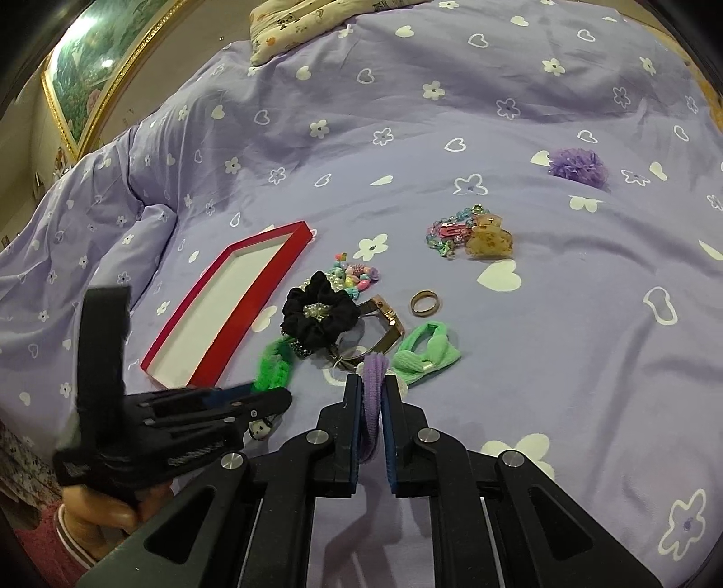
distance from the purple flowered bedspread located at [407, 113] to the spot at pixel [398, 484] - 57.0 centimetres.
shallower of the spot at pixel [398, 484] and the purple flowered bedspread located at [407, 113] - The spot at pixel [398, 484].
which farther the spot at pixel [251, 444] vs the purple fabric flower located at [578, 165] - The purple fabric flower located at [578, 165].
lens-to-spot at pixel [185, 182] distance - 62.9 centimetres.
camera-to-spot at pixel [532, 479] distance - 5.4 centimetres.
the spot at pixel [517, 389]/the spot at pixel [155, 394] farther from lens - The spot at pixel [155, 394].
